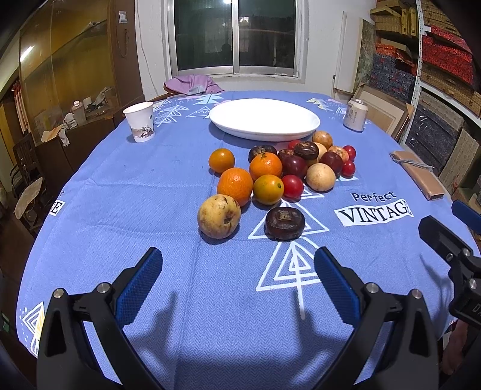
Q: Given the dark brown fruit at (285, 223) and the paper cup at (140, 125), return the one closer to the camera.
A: Should be the dark brown fruit.
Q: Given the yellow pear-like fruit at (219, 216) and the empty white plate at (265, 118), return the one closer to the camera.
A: Should be the yellow pear-like fruit.
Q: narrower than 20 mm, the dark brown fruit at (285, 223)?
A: nope
